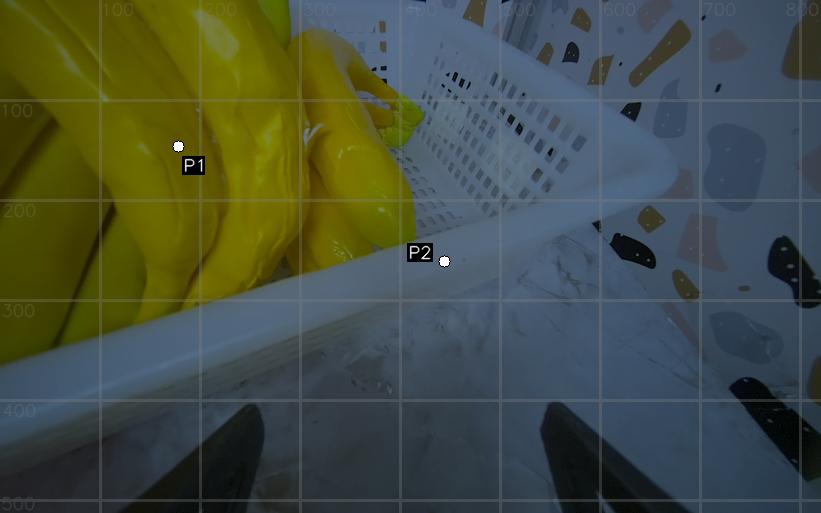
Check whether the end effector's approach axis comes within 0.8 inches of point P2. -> No
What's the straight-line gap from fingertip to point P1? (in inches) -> About 4.2 inches
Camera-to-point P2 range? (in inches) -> About 3.1 inches
